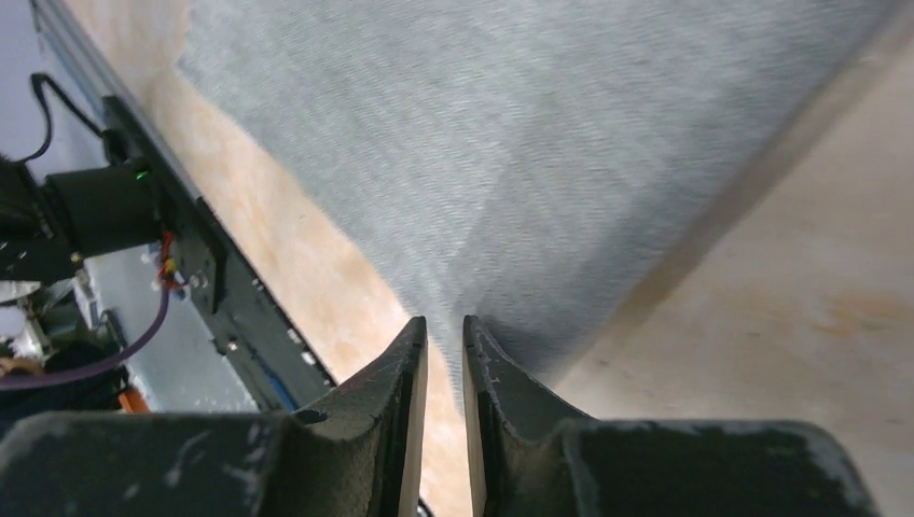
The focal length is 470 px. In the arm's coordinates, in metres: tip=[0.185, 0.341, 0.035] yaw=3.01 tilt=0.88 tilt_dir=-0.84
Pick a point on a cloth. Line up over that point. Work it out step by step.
Cloth: pixel (515, 135)
Spot straight below the gripper: (478, 308)
Error right in the image: about 0.013 m
Error up in the image: about 0.058 m
Image right, in the arm's axes = (cos(yaw), sin(yaw)) = (cos(3.01), sin(3.01)) = (-0.991, 0.131)
Image up, in the arm's axes = (-sin(yaw), cos(yaw)) = (-0.131, -0.991)
Move = error right * image right + error up * image up = 0.013 * (-0.991, 0.131) + 0.058 * (-0.131, -0.991) = (-0.020, -0.056) m
New position = tip + move = (0.185, 0.341) + (-0.020, -0.056) = (0.165, 0.285) m
Distance to move = sqrt((-0.020)^2 + (-0.056)^2) = 0.059 m
Lined up to begin with (within 0.02 m)? 0.059 >= 0.02, so no
